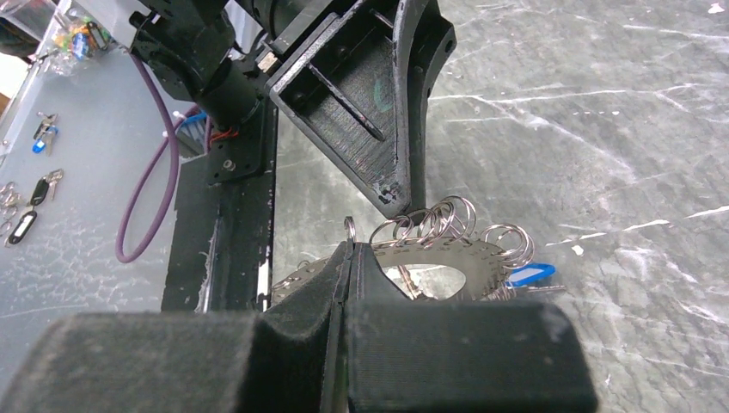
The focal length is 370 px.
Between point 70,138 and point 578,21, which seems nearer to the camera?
point 578,21

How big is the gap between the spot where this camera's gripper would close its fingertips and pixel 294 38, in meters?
0.106

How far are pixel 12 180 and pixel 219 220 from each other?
1.420 feet

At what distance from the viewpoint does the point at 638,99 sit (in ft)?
1.014

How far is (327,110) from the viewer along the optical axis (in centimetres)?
18.3

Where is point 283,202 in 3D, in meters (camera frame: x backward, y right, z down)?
(-0.380, -0.090, -0.002)

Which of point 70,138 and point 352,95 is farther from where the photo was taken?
point 70,138

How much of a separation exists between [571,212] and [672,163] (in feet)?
0.271

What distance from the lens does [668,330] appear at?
0.233 m

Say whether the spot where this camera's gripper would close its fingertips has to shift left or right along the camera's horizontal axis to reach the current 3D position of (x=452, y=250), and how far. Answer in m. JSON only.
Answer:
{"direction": "right", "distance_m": 0.045}

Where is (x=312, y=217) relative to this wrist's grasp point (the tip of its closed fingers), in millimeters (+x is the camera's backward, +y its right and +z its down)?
(-211, -51, -7)

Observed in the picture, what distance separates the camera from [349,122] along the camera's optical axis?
179 mm

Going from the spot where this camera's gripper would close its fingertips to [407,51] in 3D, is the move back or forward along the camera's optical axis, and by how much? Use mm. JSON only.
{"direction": "forward", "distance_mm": 23}

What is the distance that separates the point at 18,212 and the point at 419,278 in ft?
1.910

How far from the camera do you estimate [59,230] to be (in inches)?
18.62

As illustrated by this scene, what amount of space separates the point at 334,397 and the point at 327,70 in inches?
6.04

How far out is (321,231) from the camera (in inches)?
13.78

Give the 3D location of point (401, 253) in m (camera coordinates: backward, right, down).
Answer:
(-0.175, 0.014, 0.023)

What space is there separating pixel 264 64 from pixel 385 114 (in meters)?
0.062

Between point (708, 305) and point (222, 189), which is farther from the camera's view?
point (222, 189)

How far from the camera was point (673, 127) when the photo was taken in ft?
0.950

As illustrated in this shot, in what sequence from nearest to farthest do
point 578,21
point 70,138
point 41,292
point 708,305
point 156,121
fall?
1. point 708,305
2. point 578,21
3. point 41,292
4. point 156,121
5. point 70,138

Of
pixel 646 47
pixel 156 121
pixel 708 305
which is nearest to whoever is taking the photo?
pixel 708 305

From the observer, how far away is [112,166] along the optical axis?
498 mm

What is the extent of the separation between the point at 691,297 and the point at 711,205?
70mm

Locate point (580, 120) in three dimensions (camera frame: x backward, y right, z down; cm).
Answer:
(-31.7, 17.9, -7.2)

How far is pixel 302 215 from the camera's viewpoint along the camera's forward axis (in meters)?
0.365
